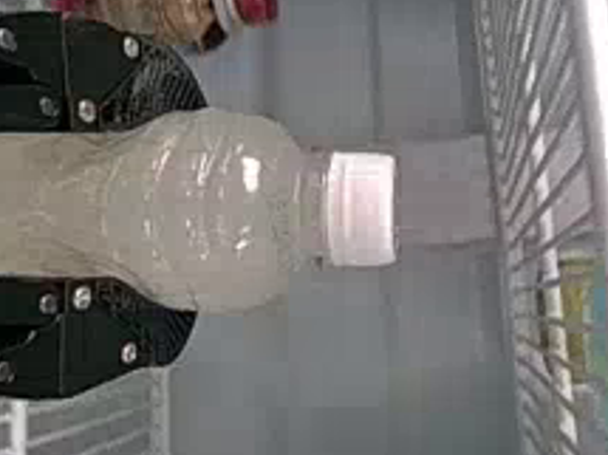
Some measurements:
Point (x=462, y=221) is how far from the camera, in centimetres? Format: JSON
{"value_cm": 46.9}
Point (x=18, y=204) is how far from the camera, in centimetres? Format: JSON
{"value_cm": 15.6}
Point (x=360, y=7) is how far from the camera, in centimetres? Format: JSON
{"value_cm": 52.9}
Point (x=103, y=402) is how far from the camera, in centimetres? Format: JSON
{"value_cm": 51.9}
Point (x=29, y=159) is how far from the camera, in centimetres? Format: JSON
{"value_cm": 15.5}
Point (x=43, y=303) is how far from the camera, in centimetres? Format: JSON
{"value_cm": 14.6}
